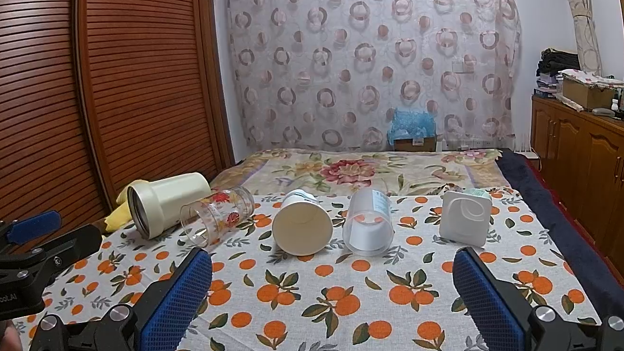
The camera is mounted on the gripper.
1. In a left-right mirrored copy of this photo, which side shows the translucent plastic cup at pixel x=213, y=216, right or left? Return JSON.
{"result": "right"}
2. Which vertical edge of the picture, right or left, is furthest from the translucent plastic cup at pixel x=213, y=216? Return JSON.
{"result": "right"}
3. Would nudging the camera rightward bring the white labelled container at pixel x=465, y=222 closer to the middle of the view? Return JSON.
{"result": "yes"}
